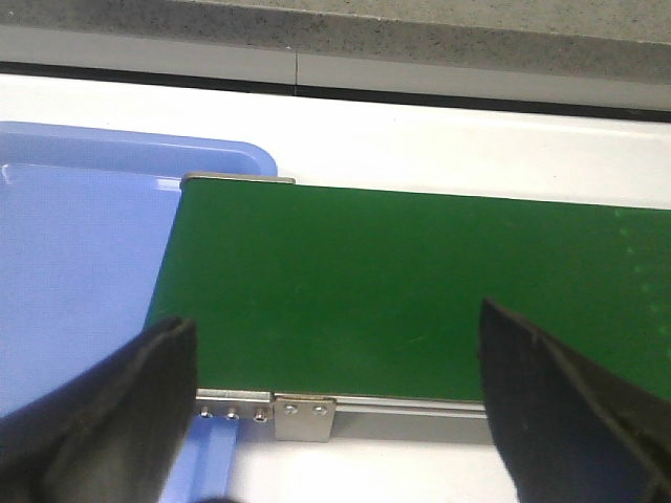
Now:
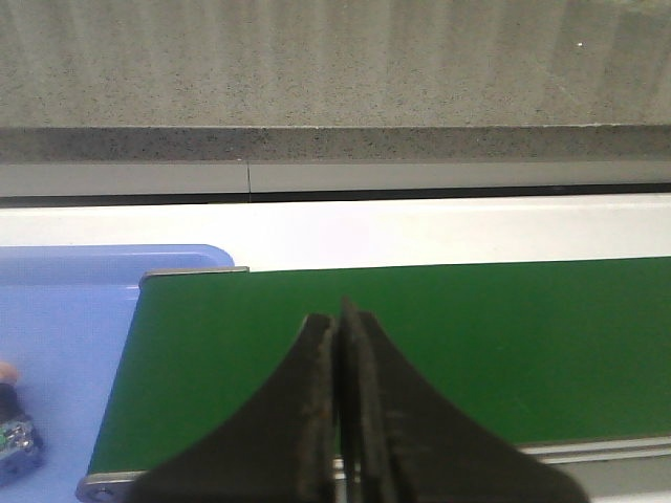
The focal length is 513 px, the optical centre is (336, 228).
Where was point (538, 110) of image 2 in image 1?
[634, 20]
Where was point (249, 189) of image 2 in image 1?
[295, 80]
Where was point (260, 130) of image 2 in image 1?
[315, 16]
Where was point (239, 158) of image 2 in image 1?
[288, 46]
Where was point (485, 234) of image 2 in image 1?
[547, 158]
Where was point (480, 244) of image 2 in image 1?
[540, 170]
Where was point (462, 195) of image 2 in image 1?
[528, 110]
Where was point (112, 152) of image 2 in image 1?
[152, 26]
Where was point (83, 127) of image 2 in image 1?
out of view
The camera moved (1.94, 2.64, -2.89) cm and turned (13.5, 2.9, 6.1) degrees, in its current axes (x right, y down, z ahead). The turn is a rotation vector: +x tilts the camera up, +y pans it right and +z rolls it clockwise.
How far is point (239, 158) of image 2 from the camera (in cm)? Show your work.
Same point in image 1: (288, 46)
Lens distortion: small
Without the rotation = (288, 46) rotated by (-13.5, -2.9, -6.1) degrees = (253, 180)
Parallax in y = 180 - 158 = 22 px
Pixels from centre = 180 - 228 = -48 px
Depth = (focal length · move down - pixels from centre · move ahead) / parallax = (513 · 2.64 - (-48) · (-2.89)) / 22 = (1354.32 - 138.72) / 22 = 1215.6 / 22 = 55.3 cm
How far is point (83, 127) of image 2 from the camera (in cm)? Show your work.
Same point in image 1: out of view, so can't triangulate
Depth by eye ≈ 50.3 cm
